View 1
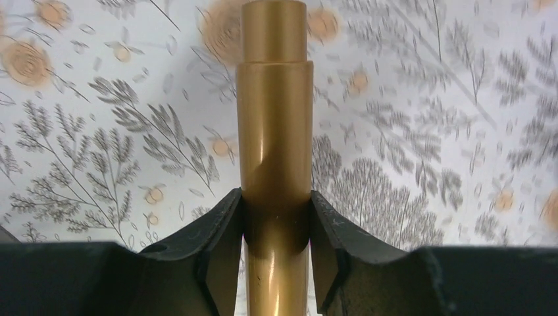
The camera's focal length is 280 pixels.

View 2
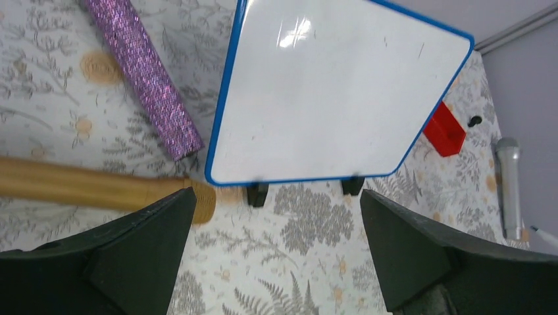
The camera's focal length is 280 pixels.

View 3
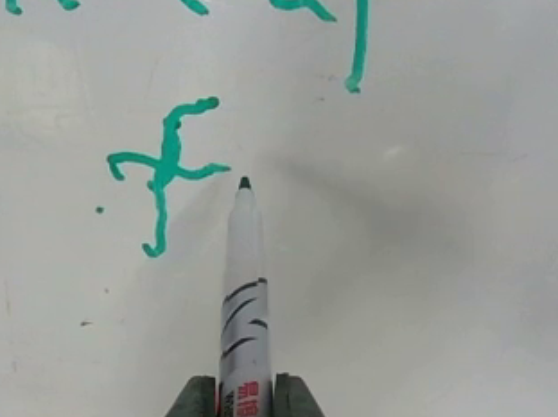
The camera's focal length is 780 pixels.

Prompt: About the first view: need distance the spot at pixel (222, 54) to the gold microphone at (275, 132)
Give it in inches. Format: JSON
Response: {"result_in": 4.0}

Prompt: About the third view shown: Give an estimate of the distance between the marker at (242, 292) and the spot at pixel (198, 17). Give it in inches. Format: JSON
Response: {"result_in": 2.9}

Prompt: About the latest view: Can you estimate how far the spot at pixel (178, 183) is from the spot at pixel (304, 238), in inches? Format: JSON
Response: {"result_in": 1.5}

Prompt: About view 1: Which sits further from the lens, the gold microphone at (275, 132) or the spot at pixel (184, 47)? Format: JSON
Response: {"result": "spot at pixel (184, 47)"}

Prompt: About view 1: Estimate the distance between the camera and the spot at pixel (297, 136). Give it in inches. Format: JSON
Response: {"result_in": 4.6}

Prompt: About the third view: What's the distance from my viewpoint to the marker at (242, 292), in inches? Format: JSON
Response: {"result_in": 6.2}

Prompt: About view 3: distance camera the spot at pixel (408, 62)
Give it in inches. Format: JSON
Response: {"result_in": 7.6}

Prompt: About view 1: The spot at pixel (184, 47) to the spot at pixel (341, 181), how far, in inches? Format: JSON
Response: {"result_in": 5.6}

